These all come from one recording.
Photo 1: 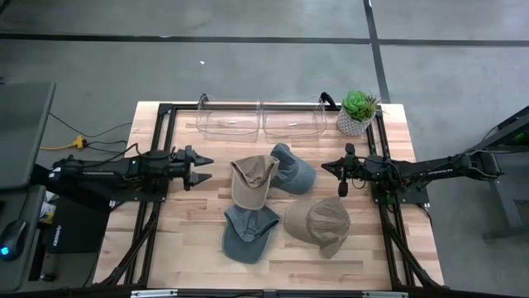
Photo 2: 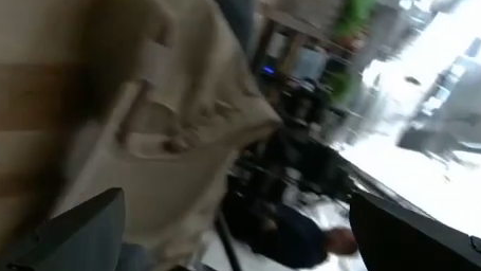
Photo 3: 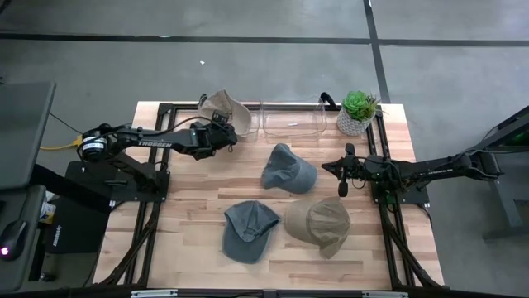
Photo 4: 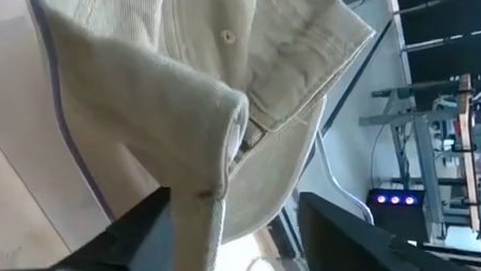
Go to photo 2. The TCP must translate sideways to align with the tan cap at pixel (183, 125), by 4.1 centimeters to the left.
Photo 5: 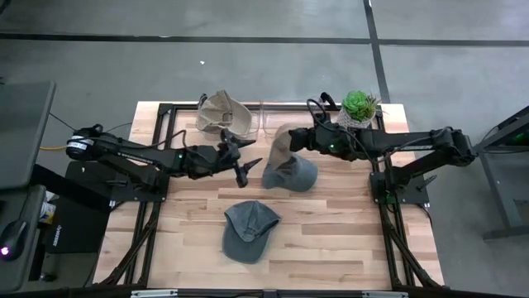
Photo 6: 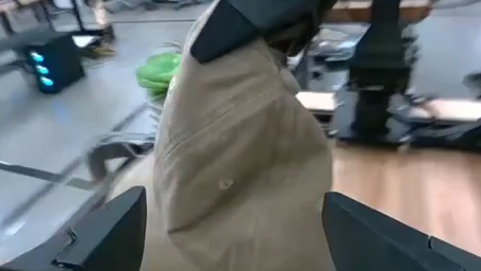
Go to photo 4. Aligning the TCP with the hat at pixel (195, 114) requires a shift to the left.
